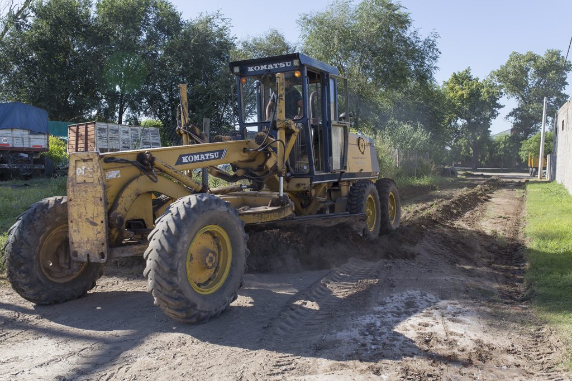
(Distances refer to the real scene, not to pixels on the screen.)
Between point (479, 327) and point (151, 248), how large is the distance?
3222 millimetres

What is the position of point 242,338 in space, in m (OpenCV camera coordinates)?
(-0.38, 1.32, 4.23)

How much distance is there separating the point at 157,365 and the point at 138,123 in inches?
1097

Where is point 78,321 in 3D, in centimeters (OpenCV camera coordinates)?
(-203, 128, 466)

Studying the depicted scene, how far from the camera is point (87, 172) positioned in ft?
15.2

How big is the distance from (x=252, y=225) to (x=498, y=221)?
754cm

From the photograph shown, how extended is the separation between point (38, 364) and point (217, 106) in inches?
908

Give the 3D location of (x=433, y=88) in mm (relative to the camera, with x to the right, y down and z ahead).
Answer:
(10881, -7557, 35250)

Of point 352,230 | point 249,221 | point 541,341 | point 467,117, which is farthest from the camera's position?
point 467,117

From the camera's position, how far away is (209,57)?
29797 mm

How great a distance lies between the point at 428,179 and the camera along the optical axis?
2225 cm

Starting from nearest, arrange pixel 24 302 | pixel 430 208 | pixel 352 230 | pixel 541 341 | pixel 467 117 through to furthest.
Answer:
pixel 541 341 → pixel 24 302 → pixel 352 230 → pixel 430 208 → pixel 467 117

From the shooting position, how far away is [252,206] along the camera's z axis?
6852 mm

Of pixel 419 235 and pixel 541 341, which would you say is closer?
pixel 541 341

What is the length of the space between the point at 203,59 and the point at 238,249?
26579 millimetres

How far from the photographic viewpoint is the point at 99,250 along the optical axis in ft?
15.1

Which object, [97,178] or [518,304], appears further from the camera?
[518,304]

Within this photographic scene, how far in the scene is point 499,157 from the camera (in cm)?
6500

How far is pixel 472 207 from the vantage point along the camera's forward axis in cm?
1470

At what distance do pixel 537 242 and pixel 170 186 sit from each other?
6852 millimetres

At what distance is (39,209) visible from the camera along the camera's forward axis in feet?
16.3

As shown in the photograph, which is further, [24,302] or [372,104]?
[372,104]

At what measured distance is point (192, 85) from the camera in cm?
2841
